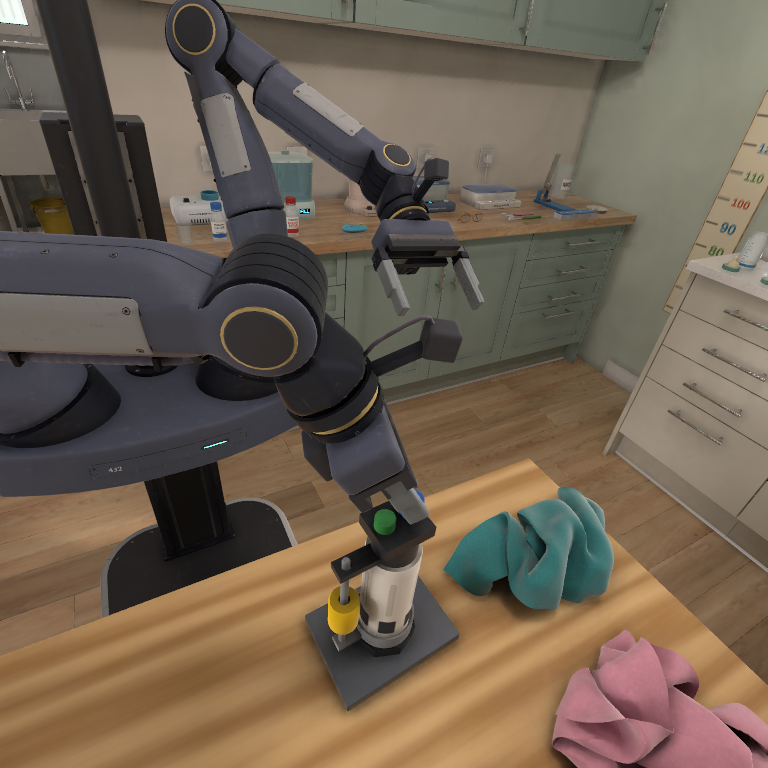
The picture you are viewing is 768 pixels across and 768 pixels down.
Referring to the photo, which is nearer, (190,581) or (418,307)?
(190,581)

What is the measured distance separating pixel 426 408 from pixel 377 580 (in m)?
1.789

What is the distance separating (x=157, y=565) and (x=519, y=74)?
7.826 ft

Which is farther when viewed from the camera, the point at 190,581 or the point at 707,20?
the point at 707,20

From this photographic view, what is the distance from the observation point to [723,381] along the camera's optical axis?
1539 millimetres

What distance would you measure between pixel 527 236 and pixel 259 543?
5.265 ft

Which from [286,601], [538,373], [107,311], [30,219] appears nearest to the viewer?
[107,311]

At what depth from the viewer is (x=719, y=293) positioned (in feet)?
4.898

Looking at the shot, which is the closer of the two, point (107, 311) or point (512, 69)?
point (107, 311)

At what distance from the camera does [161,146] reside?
5.176ft

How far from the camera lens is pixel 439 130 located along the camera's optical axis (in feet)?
6.628

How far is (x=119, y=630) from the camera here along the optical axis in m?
0.523

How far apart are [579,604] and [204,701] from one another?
46.0 cm

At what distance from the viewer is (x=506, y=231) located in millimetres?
1834

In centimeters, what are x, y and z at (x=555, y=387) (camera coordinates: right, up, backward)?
(92.7, -1.9, -245.8)

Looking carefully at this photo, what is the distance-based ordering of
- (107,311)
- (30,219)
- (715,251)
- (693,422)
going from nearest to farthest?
1. (107,311)
2. (693,422)
3. (715,251)
4. (30,219)

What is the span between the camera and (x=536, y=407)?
229.5 cm

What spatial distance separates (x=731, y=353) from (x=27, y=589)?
2320 mm

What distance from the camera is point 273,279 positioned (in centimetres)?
24.0

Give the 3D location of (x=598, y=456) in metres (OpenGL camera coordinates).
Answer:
(0.958, -0.324, -2.030)

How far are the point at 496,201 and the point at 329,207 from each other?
756mm

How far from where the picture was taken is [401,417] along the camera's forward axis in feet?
7.036

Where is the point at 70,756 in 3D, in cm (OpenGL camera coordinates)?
(-29.5, -35.1, -42.8)
